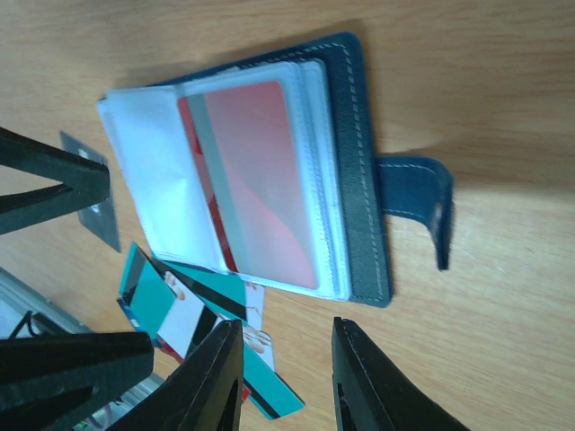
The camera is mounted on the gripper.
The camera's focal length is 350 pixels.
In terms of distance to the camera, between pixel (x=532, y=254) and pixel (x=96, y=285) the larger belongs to pixel (x=96, y=285).
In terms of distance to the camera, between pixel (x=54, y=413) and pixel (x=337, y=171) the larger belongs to pixel (x=337, y=171).
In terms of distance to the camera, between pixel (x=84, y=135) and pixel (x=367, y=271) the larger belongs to pixel (x=84, y=135).
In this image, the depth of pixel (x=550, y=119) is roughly 9.0 cm.
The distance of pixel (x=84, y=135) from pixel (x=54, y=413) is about 19.0 cm.
